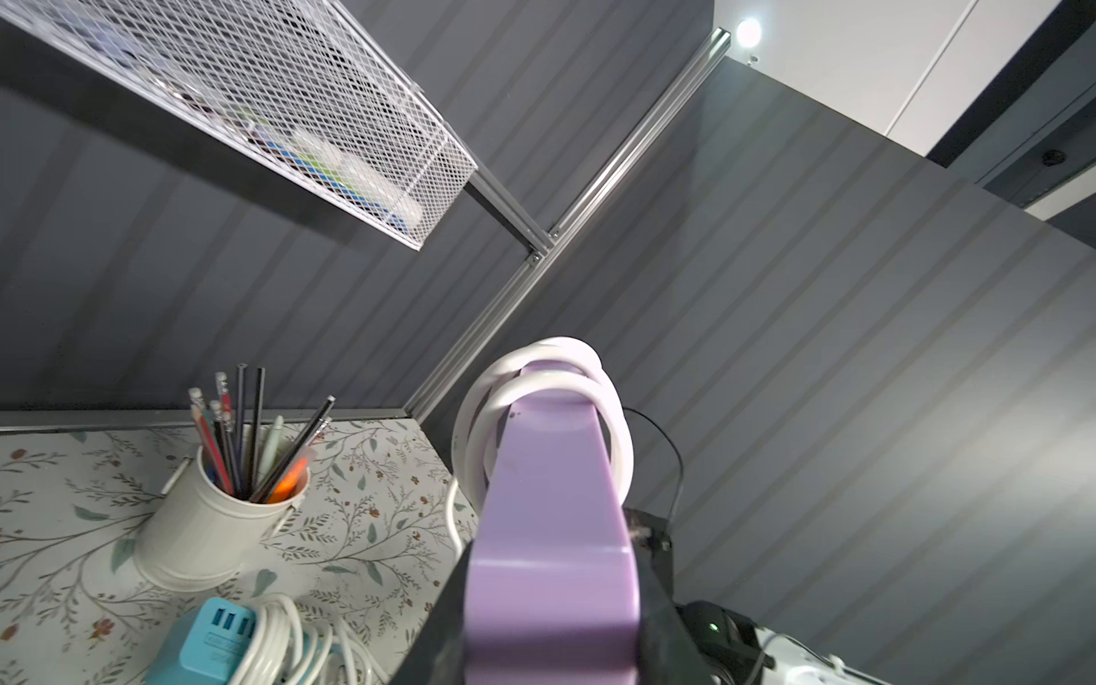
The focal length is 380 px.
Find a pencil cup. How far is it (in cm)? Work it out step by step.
Pixel: (203, 531)
Edges: (174, 474), (254, 550)
Apparent size = √((254 - 174)² + (550 - 474)²) = 110 px
True size ≈ 9.7 cm
Distance = focal length · true size / apparent size = 380 · 9.7 / 110 = 33.5 cm
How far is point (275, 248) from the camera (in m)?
0.44
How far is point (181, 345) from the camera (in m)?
0.44
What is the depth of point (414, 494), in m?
0.66
